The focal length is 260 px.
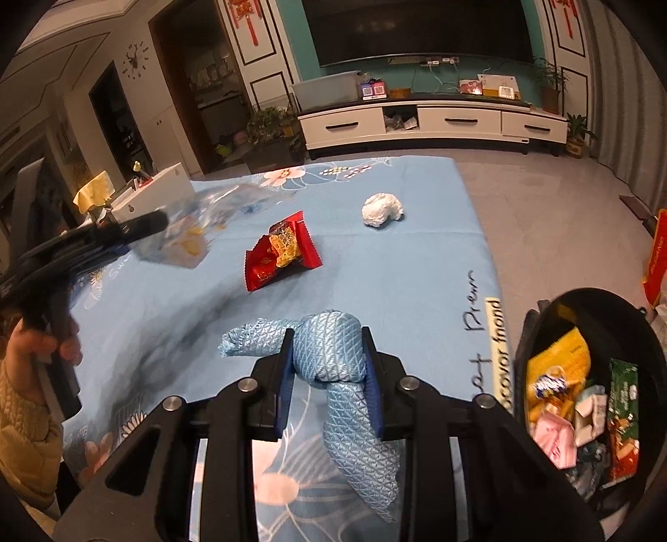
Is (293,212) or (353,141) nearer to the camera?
(293,212)

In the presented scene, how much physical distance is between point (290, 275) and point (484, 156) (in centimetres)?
168.3

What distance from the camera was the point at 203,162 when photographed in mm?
2495

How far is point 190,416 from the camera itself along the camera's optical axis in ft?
0.21

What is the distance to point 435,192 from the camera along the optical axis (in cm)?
33.8

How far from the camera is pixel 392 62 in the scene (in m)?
1.38

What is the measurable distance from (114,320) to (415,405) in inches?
17.73

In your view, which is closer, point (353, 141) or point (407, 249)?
point (407, 249)

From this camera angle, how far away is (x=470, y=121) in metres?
1.31

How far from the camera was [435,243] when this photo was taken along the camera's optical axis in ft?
0.87

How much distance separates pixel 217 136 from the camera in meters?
2.77

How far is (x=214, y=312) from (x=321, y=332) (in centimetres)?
20.9

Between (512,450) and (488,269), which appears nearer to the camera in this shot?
(512,450)

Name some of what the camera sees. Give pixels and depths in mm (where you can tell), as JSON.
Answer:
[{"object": "crumpled white paper ball", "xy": [381, 210], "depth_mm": 292}, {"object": "red snack packet", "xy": [281, 254], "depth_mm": 278}, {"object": "black trash bin", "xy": [542, 333]}, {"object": "knotted light-blue quilted fabric", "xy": [334, 358], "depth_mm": 93}]

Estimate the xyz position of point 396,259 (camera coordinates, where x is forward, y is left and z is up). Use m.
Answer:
(0.262, -0.069, 0.013)

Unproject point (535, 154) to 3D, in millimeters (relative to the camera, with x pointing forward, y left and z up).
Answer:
(1291, -1517, 858)

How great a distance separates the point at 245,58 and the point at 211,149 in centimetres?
131.1

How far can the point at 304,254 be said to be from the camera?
277 mm
